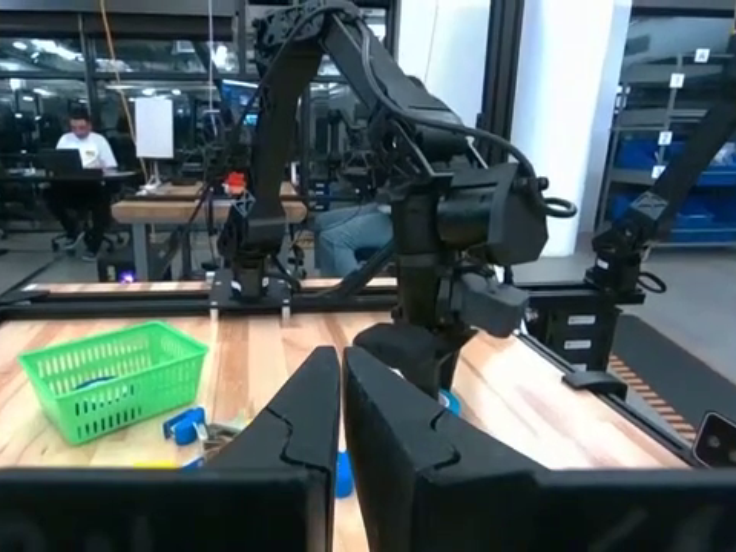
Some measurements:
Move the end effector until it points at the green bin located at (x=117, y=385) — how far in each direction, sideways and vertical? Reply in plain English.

Lining up the fingers on the green bin located at (x=117, y=385) means moving them 6.7 inches left and 7.2 inches down.

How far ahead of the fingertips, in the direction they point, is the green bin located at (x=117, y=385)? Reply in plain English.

The forward offset of the green bin located at (x=117, y=385) from the gripper's fingertips along the approach axis is 11.2 inches.

